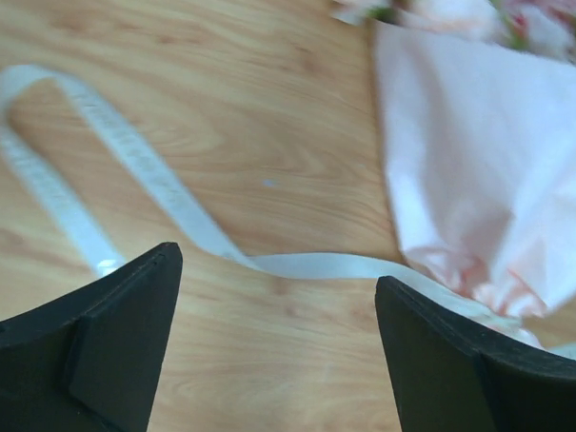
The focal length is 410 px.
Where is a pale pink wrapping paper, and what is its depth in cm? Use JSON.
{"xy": [528, 136], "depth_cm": 27.0}
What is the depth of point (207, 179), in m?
0.331
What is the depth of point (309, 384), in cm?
36.4
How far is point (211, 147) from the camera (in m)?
0.330
